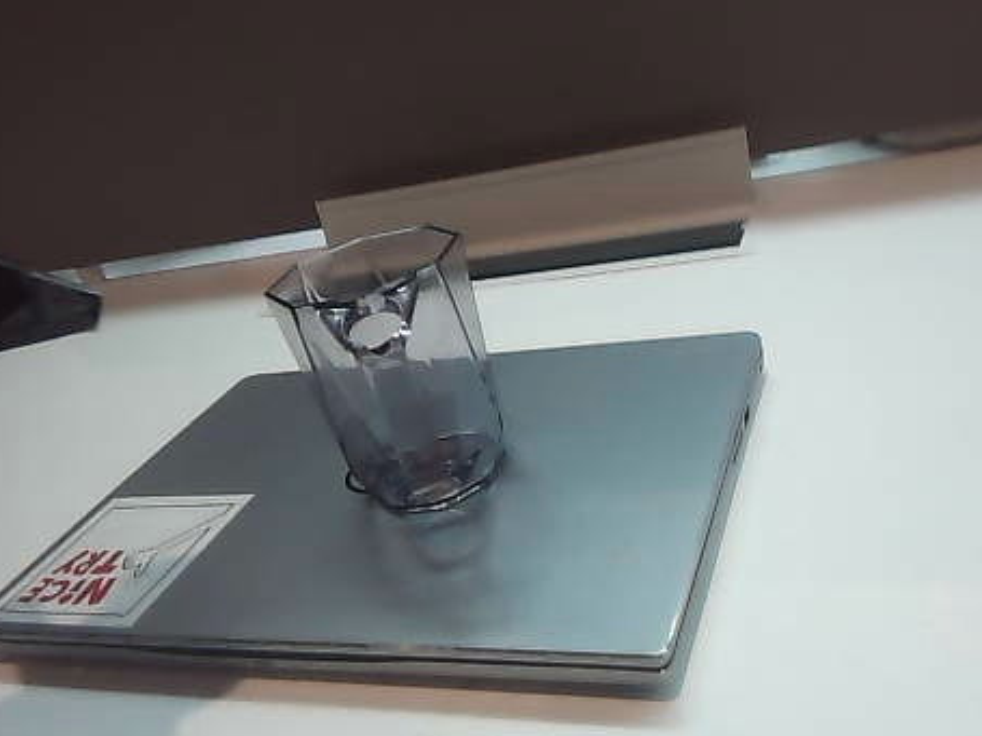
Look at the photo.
### Point to the cup, then give the depth in centimetres. Don't guess: give none if it isn't shown.
[391, 374], 38 cm

### Find the laptop. Give the pixel, then the depth in centimetres. Don't guess: give none if it isn't shown.
[583, 519], 39 cm

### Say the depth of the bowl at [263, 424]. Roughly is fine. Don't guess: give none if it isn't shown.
none

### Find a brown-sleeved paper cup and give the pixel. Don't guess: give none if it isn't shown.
none

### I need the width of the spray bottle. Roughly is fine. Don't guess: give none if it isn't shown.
none

